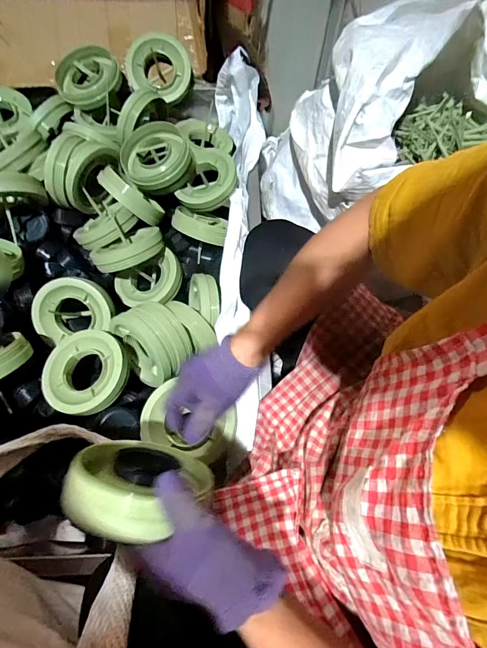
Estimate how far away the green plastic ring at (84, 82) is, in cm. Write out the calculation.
Edges: (55, 78), (122, 78)
Real size ≈ 13.9 cm
Size in the image = 122 − 55 = 67 px
Focal length ≈ 340 px
Distance = focal length × real size ÷ size in the image = 340 × 13.9 ÷ 67 = 70.5 cm
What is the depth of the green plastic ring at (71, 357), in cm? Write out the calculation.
Edges: (42, 372), (129, 372)
Real size ≈ 13.9 cm
Size in the image = 129 − 42 = 87 px
Distance = focal length × real size ÷ size in the image = 340 × 13.9 ÷ 87 = 54.3 cm
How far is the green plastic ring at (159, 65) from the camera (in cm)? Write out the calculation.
Edges: (167, 35), (168, 104)
Real size ≈ 15.1 cm
Size in the image = √((168 − 167)² + (104 − 35)²) = 69 px
Distance = focal length × real size ÷ size in the image = 340 × 15.1 ÷ 69 = 74.4 cm
